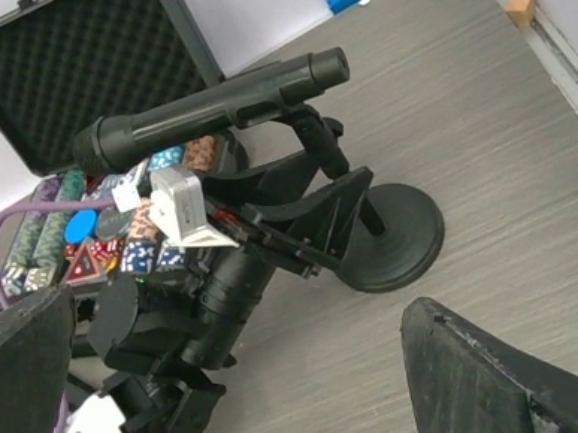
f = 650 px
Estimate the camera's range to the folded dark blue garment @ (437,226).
I can't tell, because I don't see any folded dark blue garment.
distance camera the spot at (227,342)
About 519 mm from the camera.
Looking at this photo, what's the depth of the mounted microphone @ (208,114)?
It's roughly 476 mm from the lens.
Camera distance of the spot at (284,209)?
Roughly 487 mm from the viewpoint.
